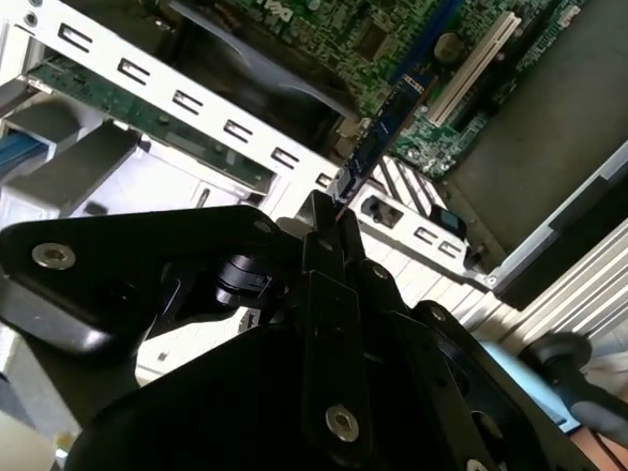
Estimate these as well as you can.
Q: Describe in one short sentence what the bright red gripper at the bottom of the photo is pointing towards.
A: The gripper is black, not bright red, and it points towards the inside of an open computer case.
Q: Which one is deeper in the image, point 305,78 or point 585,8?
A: point 585,8
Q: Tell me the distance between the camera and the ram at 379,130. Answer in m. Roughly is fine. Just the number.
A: 0.15
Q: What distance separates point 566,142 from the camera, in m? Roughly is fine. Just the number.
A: 0.25
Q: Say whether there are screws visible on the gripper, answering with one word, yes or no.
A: Yes
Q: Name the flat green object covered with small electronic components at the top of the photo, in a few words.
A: A computer circuit board
